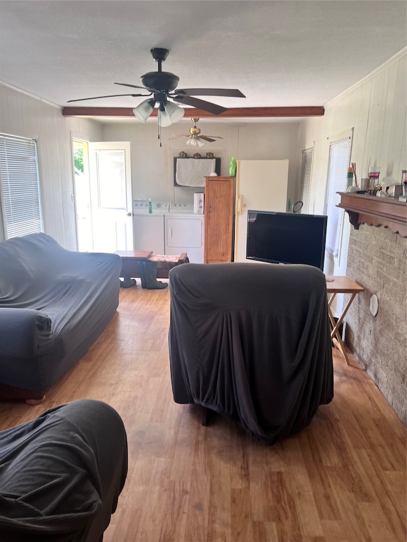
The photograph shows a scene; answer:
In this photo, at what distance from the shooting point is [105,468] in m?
1.11

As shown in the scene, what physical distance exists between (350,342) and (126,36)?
2.84 m

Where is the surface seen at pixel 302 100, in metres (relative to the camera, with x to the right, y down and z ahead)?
(1.08, -1.87, 4.14)

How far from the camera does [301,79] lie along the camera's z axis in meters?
3.30

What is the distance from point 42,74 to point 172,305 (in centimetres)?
252

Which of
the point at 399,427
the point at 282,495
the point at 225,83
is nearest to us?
the point at 282,495

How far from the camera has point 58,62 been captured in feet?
9.43

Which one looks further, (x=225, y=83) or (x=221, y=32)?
(x=225, y=83)

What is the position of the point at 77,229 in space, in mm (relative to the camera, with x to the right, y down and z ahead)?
(-1773, -580, 5301)

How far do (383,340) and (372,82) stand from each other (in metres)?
2.05

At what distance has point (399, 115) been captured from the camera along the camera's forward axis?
2516 millimetres

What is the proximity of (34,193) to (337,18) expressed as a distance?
3450 mm

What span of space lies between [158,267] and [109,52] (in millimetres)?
2708

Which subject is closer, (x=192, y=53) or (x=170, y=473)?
(x=170, y=473)

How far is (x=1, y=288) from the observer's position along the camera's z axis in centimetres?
286

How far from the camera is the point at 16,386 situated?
7.82ft

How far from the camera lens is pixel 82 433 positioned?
3.66 feet

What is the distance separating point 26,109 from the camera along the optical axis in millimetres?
3965

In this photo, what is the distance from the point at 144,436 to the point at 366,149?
2749mm

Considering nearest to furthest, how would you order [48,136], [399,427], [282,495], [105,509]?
1. [105,509]
2. [282,495]
3. [399,427]
4. [48,136]

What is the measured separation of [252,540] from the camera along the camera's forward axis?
1.53m

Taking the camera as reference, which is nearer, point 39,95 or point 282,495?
point 282,495

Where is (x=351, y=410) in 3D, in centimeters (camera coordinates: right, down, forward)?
(93, 88, 237)
